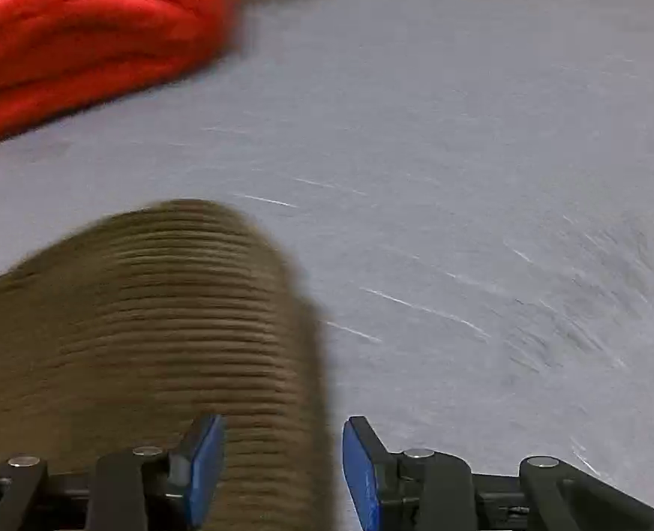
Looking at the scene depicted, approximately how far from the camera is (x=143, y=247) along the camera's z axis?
13.36 inches

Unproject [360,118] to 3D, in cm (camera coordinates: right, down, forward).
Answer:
(3.6, -15.3, 57.0)

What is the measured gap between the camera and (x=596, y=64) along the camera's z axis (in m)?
0.572

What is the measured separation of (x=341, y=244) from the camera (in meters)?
0.426

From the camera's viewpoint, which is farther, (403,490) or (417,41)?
(417,41)

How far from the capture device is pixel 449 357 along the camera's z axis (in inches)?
12.90

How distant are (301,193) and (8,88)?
0.625 metres

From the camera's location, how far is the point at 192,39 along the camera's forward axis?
76.9 cm

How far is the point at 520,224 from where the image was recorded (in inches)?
15.79

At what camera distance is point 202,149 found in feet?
1.966

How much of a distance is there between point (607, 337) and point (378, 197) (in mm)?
222

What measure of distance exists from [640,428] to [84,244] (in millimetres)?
360

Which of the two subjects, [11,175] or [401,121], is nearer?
[401,121]

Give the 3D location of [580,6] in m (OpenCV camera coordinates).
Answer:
(0.388, -0.397, 0.724)

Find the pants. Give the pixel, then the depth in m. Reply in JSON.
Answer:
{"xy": [153, 340], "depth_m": 0.292}

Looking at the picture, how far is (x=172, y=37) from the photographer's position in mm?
755

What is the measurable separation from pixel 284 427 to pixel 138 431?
0.070 meters
